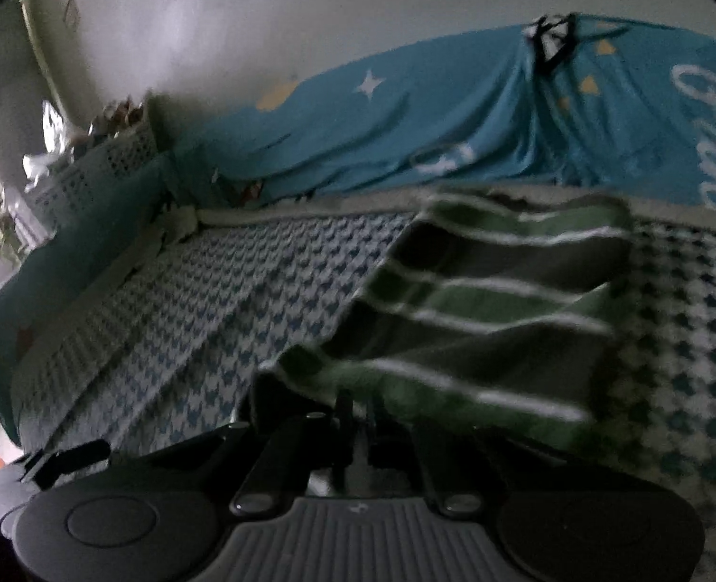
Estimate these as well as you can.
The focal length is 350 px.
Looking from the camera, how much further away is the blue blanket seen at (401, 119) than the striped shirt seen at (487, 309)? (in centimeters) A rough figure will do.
~16 cm

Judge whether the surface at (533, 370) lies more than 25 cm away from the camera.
no

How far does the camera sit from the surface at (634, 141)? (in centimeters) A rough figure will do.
~21 cm

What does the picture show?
A dim view of a striped green and dark cloth lying on a houndstooth-patterned bed, with a dark gripper in the foreground.

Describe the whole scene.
A cloth with green, dark and white stripes lies on a houndstooth-patterned bed cover in a dimly lit room. Blue printed fabric hangs along the back by a pale wall, and a light perforated basket full of items sits at the left. A dark gripper fills the bottom of the view.

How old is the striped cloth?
Can't tell from the photo.

